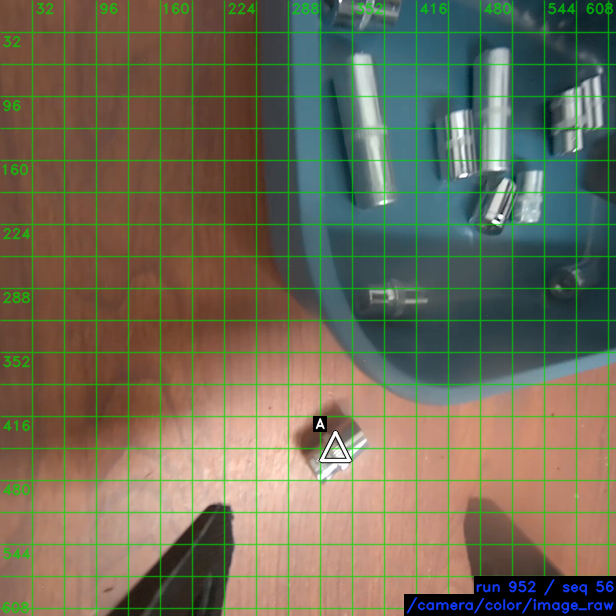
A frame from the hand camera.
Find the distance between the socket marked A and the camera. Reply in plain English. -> The camera is 5.6 inches from the socket marked A.
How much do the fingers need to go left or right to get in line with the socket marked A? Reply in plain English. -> Something like 0.3 inches left.
